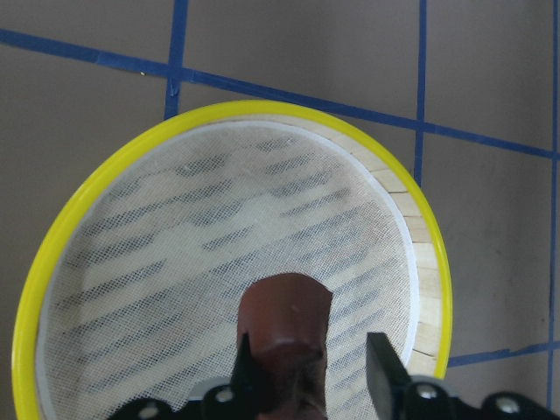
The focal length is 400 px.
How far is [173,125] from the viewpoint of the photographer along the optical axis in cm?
18.7

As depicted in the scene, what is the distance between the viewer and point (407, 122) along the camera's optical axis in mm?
392

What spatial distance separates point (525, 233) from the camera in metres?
0.477

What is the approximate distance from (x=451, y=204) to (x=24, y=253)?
1.230ft

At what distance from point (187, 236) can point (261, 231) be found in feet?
0.135

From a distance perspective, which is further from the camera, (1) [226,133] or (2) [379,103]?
(2) [379,103]

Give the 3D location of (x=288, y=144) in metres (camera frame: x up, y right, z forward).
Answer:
(0.036, 0.003, 0.228)

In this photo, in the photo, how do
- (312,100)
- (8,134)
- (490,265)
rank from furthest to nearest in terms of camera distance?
(490,265) → (312,100) → (8,134)

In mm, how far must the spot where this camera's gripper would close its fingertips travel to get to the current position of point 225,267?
75

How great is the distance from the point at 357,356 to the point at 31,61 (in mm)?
272

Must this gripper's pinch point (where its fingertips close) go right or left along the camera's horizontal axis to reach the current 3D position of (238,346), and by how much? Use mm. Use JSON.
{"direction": "left", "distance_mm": 28}

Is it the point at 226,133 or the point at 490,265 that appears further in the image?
the point at 490,265

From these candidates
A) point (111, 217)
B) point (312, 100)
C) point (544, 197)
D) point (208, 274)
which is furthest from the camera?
point (544, 197)

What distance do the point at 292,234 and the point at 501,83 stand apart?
1.203 feet

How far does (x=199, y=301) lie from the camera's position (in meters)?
0.209

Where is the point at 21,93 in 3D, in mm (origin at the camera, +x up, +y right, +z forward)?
(71, -160, 245)

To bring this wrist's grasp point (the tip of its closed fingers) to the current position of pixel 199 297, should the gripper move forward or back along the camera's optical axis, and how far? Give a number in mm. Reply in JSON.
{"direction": "forward", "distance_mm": 48}

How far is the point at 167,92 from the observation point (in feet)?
0.939

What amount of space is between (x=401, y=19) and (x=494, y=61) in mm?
142

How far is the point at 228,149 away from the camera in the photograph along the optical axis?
0.211 m

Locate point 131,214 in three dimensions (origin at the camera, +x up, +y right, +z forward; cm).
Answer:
(-0.3, -7.2, 19.2)

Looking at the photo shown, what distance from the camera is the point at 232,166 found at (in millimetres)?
215

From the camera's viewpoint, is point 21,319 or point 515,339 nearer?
point 21,319

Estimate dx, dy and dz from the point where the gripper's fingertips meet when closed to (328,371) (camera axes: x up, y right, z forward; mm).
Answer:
(-39, 15, 82)

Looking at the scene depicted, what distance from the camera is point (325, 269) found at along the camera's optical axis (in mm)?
244

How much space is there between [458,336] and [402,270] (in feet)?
0.699

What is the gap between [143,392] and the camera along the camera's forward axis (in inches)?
7.63
